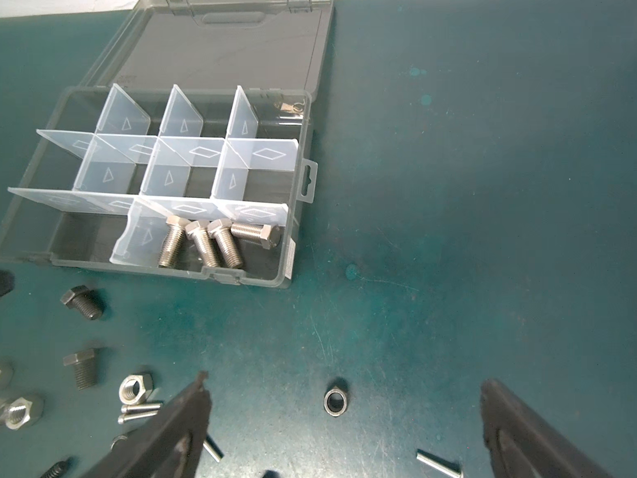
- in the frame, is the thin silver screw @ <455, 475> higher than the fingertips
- No.
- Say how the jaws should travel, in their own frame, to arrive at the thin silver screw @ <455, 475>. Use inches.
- Right: 3.8 inches, down: 7.1 inches and forward: 2.3 inches.
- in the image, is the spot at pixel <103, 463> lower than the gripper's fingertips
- Yes.
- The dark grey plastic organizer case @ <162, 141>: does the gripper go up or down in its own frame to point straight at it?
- Up.
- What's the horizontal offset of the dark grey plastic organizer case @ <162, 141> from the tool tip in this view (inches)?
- Left: 7.3 inches.
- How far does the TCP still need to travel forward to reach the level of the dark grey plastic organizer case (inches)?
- ~9.5 inches.
